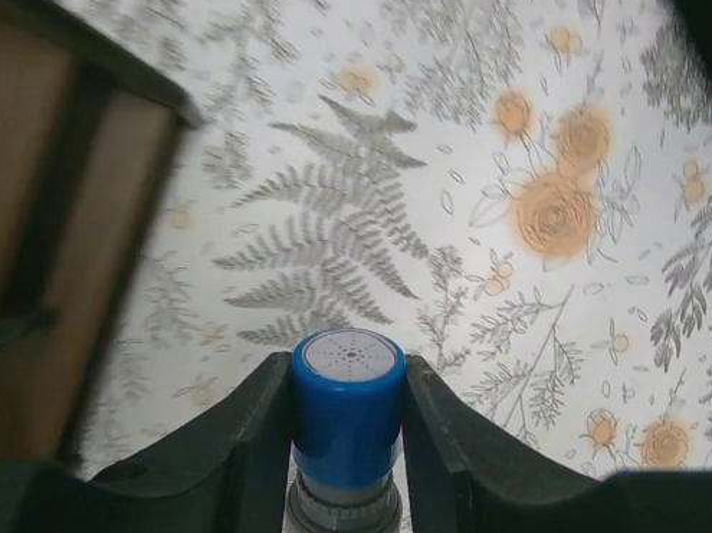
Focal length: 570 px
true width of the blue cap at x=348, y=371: 2.3 cm
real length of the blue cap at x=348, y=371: 3.8 cm
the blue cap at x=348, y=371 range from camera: 12.7 cm
